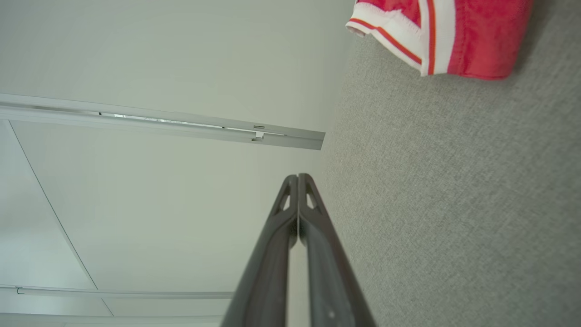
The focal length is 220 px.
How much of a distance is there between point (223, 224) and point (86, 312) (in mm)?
1184

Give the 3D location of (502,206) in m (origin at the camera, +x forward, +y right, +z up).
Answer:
(0.117, 0.115, -0.024)

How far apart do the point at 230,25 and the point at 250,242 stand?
34.73 inches

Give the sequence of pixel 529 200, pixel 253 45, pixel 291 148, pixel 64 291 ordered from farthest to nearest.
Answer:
pixel 64 291
pixel 291 148
pixel 253 45
pixel 529 200

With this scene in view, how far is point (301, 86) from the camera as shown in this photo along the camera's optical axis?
685 millimetres

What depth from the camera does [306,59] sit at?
2.108ft

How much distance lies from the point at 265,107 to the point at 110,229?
2.874 ft

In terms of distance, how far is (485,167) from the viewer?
12.7 cm

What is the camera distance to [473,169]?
0.134m

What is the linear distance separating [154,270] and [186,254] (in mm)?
219

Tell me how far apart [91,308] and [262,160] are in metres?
1.477

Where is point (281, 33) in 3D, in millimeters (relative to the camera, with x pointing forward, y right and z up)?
(601, -24, 348)

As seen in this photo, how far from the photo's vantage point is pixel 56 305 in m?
1.229

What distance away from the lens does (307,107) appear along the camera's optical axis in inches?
28.61

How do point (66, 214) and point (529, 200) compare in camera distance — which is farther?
point (66, 214)

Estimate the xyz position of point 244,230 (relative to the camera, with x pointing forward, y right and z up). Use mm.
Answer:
(1024, -208, -311)

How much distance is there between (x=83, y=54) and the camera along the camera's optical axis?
588mm

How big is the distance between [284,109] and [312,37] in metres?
0.221

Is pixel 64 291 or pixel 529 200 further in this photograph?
pixel 64 291

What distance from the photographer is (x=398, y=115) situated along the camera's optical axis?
20.7cm

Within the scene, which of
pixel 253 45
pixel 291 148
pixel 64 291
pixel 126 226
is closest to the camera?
pixel 253 45

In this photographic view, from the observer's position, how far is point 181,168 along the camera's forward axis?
817 millimetres

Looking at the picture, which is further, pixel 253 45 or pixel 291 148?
pixel 291 148
